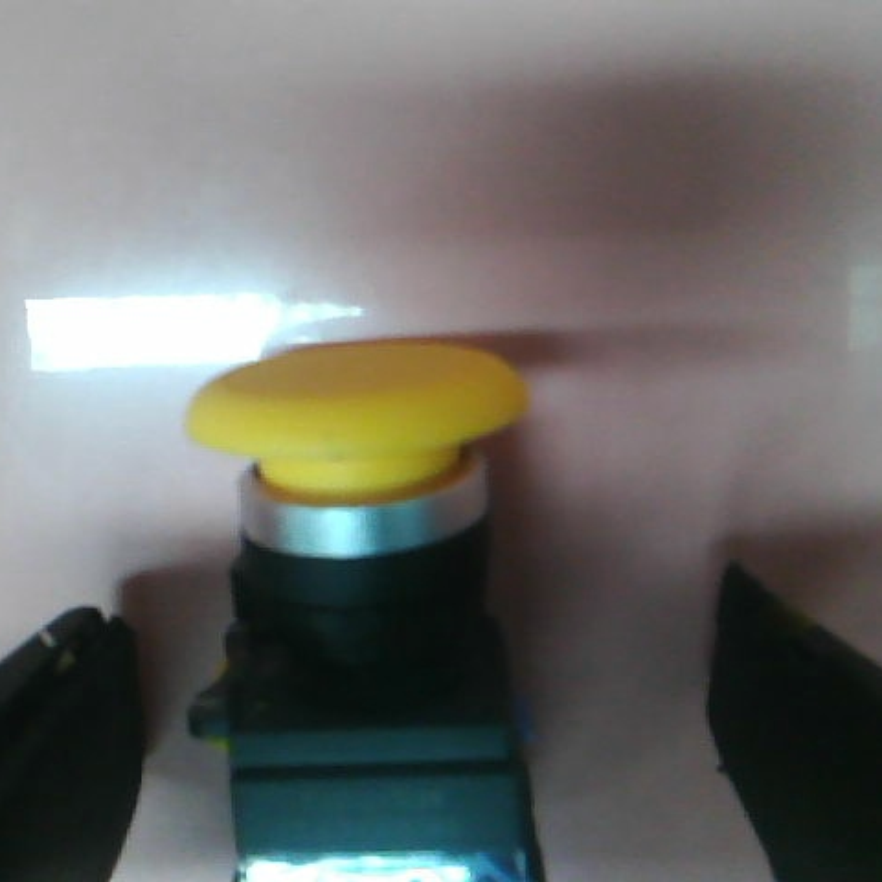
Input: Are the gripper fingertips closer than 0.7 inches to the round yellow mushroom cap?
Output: No
